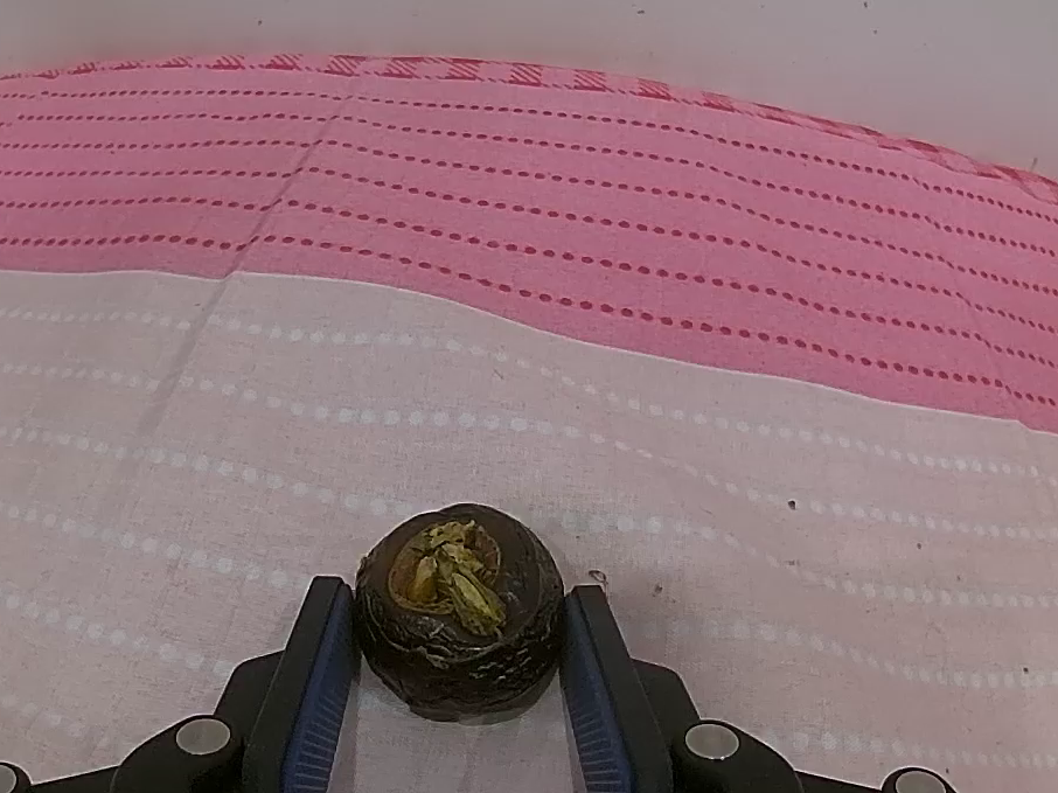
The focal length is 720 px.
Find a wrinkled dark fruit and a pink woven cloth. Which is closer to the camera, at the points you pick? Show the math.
Wrinkled dark fruit: pixel (459, 631), depth ≈ 10.6 cm
Pink woven cloth: pixel (568, 234), depth ≈ 20.1 cm
Comparison: 10.6 < 20.1
Answer: wrinkled dark fruit
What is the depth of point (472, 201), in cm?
21.0
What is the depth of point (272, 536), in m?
0.137
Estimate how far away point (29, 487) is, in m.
0.142
